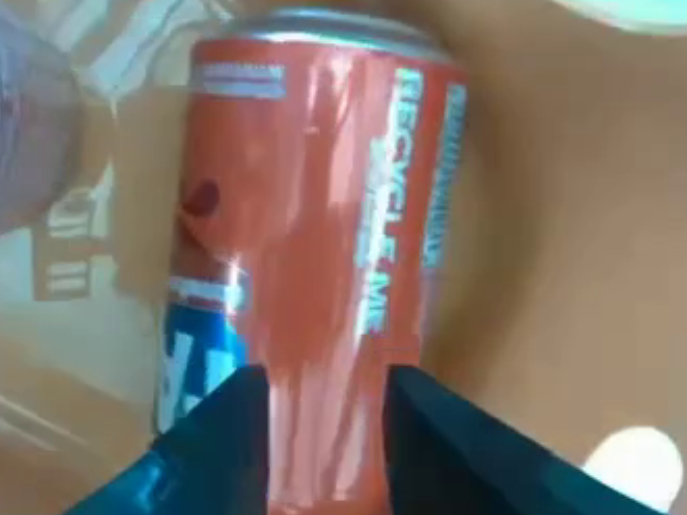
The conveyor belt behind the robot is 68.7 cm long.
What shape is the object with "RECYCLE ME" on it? It is a cylinder.
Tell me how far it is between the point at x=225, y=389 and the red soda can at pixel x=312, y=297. 4.2 centimeters.
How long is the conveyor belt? 68.7 cm
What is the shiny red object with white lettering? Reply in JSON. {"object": "can"}
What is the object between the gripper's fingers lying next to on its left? clear plastic item
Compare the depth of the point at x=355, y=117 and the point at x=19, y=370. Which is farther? The point at x=19, y=370.
